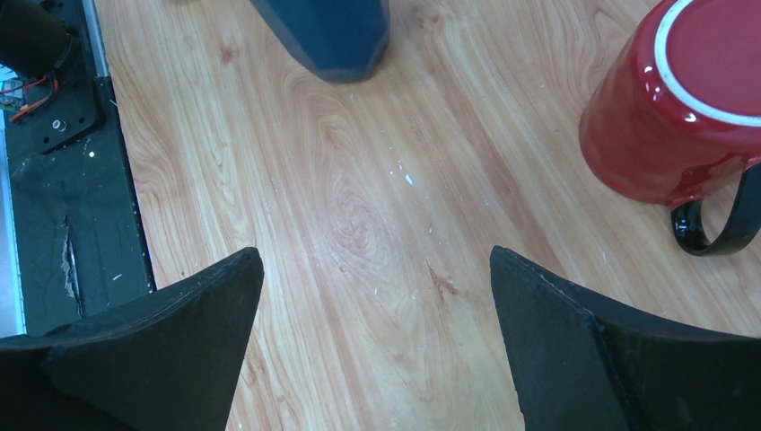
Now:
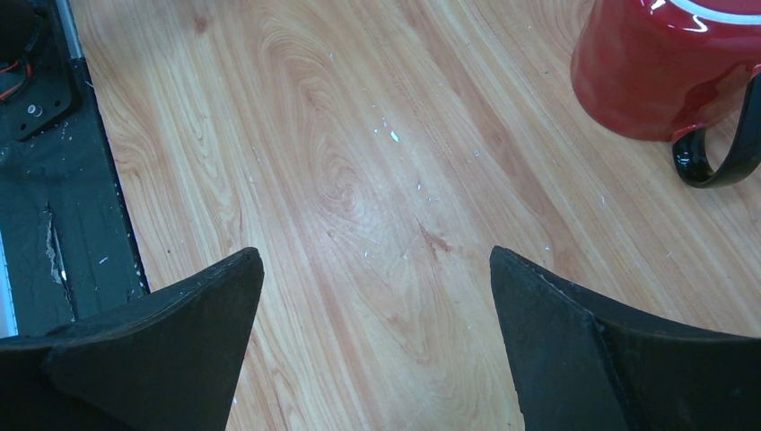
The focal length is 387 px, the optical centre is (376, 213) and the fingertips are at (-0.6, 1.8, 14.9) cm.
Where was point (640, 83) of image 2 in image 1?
[643, 156]
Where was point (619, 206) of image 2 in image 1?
[619, 264]
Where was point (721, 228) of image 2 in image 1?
[712, 292]
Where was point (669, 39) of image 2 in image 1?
[668, 124]
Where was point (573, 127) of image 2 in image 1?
[579, 184]
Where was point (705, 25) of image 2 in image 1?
[700, 118]
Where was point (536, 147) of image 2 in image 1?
[543, 201]
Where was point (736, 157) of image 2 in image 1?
[731, 231]
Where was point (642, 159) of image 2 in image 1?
[642, 220]
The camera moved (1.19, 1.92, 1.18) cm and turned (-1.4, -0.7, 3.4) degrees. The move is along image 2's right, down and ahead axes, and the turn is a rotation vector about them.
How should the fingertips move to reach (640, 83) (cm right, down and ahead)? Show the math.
In image 1: (643, 156)
Lens distortion: small
Corrected for the turn = (643, 156) rotated by (1.4, 0.7, -3.4) degrees = (647, 130)
Shift in y = 130 - 83 = 47 px
Pixels from centre = 130 - 213 = -83 px
Depth = (focal length × move down - pixels from centre × move ahead) / shift = (387 × 1.92 - (-83) × 1.18) / 47 = (743.04 - (-97.94)) / 47 = 840.98 / 47 = 17.9 cm
Right of the camera ≈ 12.4 cm
Down from the camera ≈ -6.1 cm
From the fingertips = (right, down, depth) - fingertips = (12.4, -6.1, 17.9) - (-0.6, 1.8, 14.9) = (13.0, -7.9, 3.0) cm
Between the fingers? no
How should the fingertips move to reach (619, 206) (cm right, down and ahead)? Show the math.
In image 1: (619, 264)
Lens distortion: small
Corrected for the turn = (619, 264) rotated by (1.4, 0.7, -3.4) degrees = (627, 240)
Shift in y = 240 - 206 = 34 px
Pixels from centre = 240 - 213 = 27 px
Depth = (focal length × move down - pixels from centre × move ahead) / shift = (387 × 1.92 - 27 × 1.18) / 34 = (743.04 - 31.86) / 34 = 711.18 / 34 = 20.9 cm
Right of the camera ≈ 13.3 cm
Down from the camera ≈ -0.3 cm
From the fingertips = (right, down, depth) - fingertips = (13.3, -0.3, 20.9) - (-0.6, 1.8, 14.9) = (13.9, -2.1, 6.0) cm
Between the fingers? no
